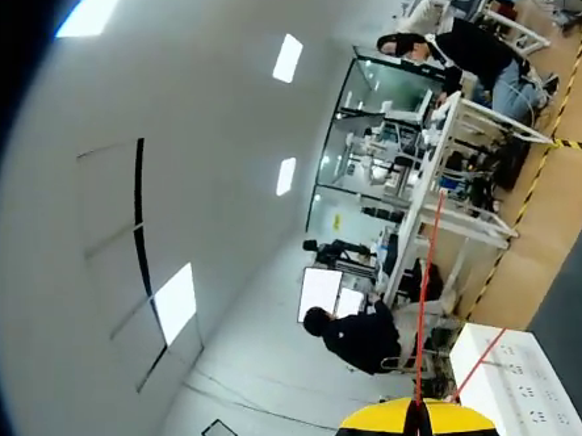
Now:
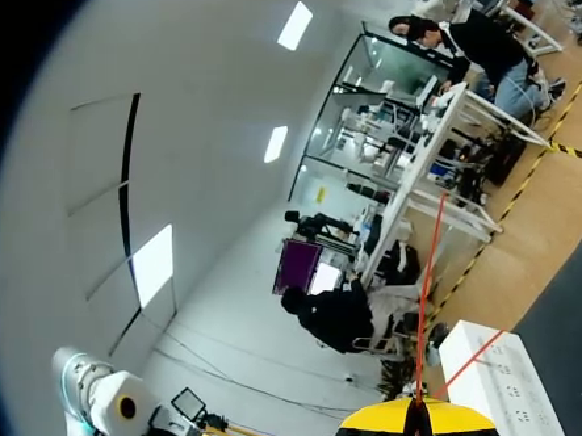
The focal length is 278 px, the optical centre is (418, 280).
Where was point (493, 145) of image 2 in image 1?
[498, 150]
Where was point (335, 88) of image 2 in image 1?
[337, 115]
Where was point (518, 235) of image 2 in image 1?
[534, 237]
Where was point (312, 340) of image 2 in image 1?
[341, 365]
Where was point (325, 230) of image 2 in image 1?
[344, 256]
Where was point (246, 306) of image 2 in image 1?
[273, 337]
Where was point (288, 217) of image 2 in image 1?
[306, 246]
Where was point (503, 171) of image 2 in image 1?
[512, 175]
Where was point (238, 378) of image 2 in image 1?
[270, 408]
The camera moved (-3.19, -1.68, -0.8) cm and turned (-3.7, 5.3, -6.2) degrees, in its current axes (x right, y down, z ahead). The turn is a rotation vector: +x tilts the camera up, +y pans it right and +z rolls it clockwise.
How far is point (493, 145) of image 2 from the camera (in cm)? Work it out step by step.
Match in image 1: (498, 150)
Lens distortion: too large to triangulate
Depth by eye ≈ 230.9 cm
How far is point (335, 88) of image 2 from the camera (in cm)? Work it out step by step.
Match in image 1: (337, 115)
Lens distortion: too large to triangulate
Depth by eye ≈ 455.0 cm
